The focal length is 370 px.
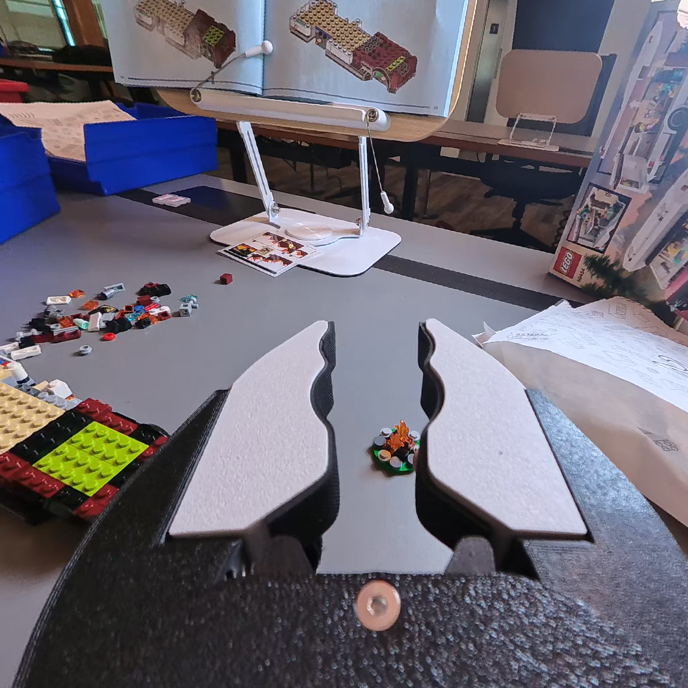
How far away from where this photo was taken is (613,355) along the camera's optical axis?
0.236m

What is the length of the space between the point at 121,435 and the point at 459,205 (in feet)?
11.990

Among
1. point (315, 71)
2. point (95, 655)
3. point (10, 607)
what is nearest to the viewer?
point (95, 655)

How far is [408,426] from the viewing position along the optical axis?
24.6cm

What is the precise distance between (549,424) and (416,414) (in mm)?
180

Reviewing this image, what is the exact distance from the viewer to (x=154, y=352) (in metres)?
0.310

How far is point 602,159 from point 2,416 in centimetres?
54.0

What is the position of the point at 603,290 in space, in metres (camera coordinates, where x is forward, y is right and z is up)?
(0.389, 0.297, 0.059)

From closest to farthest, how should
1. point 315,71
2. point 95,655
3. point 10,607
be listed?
point 95,655 < point 10,607 < point 315,71

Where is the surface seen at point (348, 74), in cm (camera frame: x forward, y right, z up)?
(35.5, 0.8, 25.5)

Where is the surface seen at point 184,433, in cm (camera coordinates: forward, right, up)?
(8.5, -3.4, -2.0)

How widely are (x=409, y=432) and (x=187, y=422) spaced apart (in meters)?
0.164

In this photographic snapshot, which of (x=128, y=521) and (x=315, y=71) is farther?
(x=315, y=71)

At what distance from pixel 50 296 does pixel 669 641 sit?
0.467 m

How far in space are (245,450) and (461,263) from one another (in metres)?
0.449

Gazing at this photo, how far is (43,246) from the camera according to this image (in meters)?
0.467

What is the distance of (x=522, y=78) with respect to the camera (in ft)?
4.377

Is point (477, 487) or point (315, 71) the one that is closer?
point (477, 487)

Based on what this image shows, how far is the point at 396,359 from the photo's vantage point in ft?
1.001

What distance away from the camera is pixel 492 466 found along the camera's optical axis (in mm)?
71

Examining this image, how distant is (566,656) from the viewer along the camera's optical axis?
42 millimetres

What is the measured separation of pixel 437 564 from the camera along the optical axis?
0.575 feet

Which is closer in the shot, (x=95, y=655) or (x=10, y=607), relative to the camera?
(x=95, y=655)
